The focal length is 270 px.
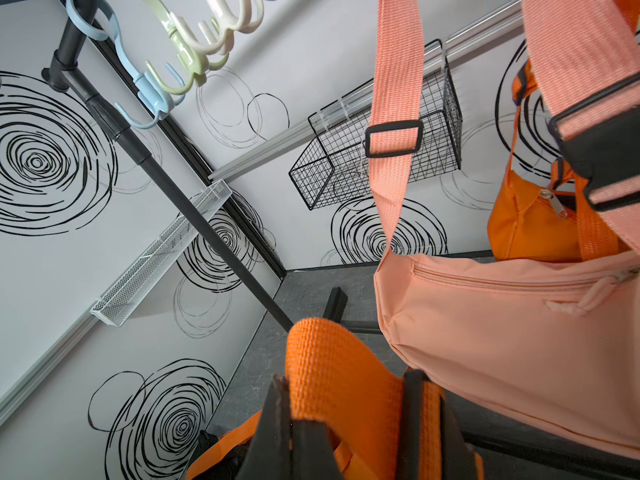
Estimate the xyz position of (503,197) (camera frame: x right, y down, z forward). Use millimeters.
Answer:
(198, -43, 319)

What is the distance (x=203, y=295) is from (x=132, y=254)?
0.228 metres

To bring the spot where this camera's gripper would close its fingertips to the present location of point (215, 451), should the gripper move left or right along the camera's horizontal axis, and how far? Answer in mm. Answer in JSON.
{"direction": "left", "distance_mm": 219}

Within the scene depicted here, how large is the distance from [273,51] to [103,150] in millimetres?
477

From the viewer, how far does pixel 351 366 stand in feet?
0.303

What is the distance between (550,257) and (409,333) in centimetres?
16.8

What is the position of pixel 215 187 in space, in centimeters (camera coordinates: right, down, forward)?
(-31.6, -14.6, 76.7)

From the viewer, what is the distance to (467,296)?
33.7 centimetres

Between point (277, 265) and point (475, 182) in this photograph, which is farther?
point (277, 265)

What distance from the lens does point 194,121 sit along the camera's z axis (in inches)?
29.08

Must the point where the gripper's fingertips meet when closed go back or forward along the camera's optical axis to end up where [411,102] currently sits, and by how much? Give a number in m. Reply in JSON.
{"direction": "forward", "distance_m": 0.126}

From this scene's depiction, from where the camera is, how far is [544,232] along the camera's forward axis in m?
0.317

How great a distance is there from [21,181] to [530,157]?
39.50 inches

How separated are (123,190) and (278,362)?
0.587 meters

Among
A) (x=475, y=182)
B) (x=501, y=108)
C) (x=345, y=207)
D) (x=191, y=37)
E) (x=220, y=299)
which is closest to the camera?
(x=191, y=37)

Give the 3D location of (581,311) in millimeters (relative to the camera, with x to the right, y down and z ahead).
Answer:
(226, 58, 261)

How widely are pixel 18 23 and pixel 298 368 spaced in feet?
2.990

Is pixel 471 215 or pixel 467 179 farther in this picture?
pixel 471 215

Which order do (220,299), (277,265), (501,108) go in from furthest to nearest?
1. (277,265)
2. (220,299)
3. (501,108)

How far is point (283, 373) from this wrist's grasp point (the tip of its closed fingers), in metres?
0.653

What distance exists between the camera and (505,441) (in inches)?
16.10

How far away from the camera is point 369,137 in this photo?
9.28 inches

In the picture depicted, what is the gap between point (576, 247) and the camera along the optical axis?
1.013 ft

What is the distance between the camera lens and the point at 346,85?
0.548 m

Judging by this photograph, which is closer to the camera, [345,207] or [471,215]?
[471,215]

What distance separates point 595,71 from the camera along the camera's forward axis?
6.51 inches

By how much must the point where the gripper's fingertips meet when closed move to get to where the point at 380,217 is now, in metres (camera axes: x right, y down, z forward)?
(0.075, -0.074, 0.208)
